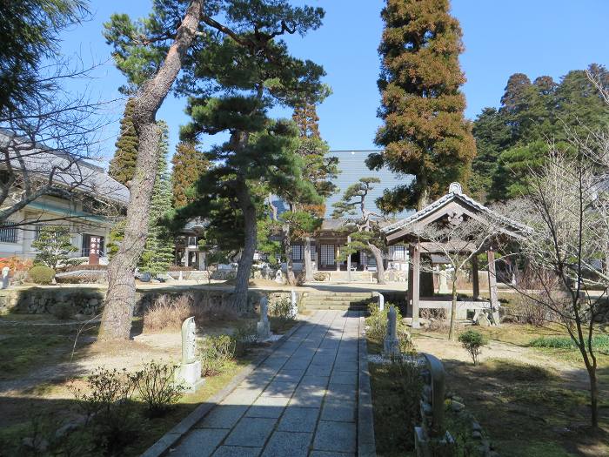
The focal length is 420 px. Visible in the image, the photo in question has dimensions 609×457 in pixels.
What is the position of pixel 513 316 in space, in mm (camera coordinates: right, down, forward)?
(6469, 2717, 12891)

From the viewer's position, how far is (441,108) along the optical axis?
49.3 ft

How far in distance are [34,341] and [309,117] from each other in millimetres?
23602

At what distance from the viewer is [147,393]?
479 cm

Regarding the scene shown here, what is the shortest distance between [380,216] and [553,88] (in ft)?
88.6

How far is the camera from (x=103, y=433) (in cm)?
369

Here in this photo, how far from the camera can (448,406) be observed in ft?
14.2

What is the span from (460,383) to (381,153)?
1160 cm

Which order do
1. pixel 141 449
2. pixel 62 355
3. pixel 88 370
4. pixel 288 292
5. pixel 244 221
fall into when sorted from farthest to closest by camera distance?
pixel 288 292 > pixel 244 221 > pixel 62 355 > pixel 88 370 > pixel 141 449

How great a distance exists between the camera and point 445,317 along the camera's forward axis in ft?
43.1

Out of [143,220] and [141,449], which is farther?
[143,220]

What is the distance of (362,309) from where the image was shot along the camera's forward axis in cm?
1636

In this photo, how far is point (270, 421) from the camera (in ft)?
14.7

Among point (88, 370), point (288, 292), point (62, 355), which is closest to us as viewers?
point (88, 370)

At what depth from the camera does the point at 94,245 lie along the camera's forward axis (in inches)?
1118

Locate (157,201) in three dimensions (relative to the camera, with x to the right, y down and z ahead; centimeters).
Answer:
(-1099, -201, 3106)

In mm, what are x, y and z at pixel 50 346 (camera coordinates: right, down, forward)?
(-5545, 2587, 9117)

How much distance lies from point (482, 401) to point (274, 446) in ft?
10.4

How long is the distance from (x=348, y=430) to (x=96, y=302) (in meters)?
14.7

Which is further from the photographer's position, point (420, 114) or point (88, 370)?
point (420, 114)

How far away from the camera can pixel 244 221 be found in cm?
1466

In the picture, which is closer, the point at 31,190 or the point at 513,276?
the point at 31,190

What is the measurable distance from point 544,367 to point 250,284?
727 inches
